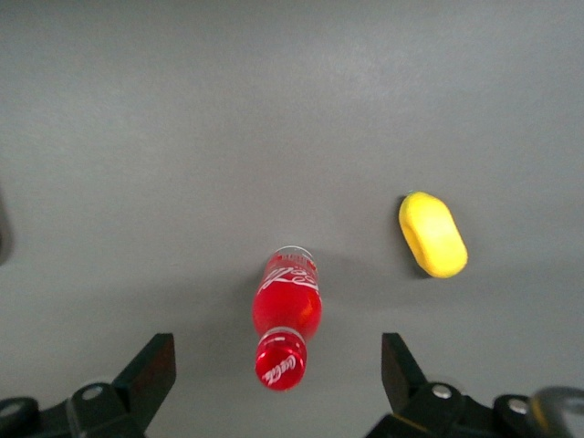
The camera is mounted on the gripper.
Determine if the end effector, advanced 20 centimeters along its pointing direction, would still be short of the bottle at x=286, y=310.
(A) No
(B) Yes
A
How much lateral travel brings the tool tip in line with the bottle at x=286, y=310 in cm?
0.3 centimeters right
